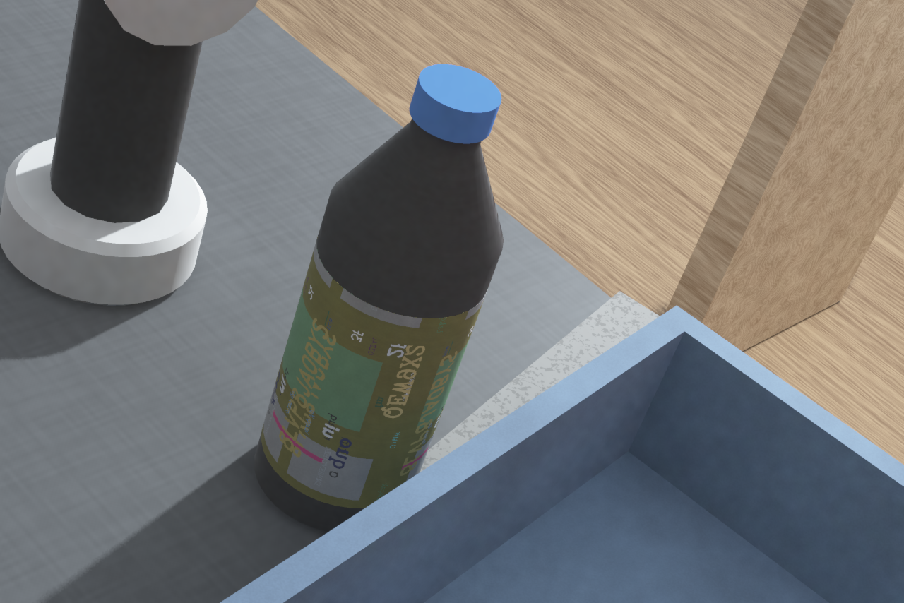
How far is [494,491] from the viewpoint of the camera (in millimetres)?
647

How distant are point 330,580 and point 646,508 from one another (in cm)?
21.4

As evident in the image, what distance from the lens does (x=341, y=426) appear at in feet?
2.12

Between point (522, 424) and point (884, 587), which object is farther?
point (884, 587)

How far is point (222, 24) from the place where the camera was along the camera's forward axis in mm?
683

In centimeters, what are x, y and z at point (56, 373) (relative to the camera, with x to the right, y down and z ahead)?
(-16.5, 3.0, 71.0)

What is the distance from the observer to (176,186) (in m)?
0.78

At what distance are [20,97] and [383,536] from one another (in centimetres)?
38.5

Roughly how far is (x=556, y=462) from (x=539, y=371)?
11.3 cm

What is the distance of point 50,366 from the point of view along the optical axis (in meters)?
0.71

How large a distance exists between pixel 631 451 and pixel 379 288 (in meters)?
0.20

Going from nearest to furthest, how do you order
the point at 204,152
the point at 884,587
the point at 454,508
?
the point at 454,508 < the point at 884,587 < the point at 204,152

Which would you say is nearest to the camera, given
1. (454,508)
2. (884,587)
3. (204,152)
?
(454,508)

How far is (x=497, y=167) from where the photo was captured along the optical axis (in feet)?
7.70

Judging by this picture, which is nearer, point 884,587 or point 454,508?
point 454,508

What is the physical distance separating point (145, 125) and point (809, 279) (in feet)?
5.17

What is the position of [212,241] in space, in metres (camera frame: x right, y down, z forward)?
(-0.114, -0.028, 0.809)

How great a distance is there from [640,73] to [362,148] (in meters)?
1.83

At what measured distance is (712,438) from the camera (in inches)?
28.84

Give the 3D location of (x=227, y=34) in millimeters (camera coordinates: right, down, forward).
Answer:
(-127, -151, 962)

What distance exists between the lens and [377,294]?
0.61 metres

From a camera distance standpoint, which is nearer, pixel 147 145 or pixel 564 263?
pixel 147 145

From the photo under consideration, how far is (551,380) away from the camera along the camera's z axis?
0.79 m
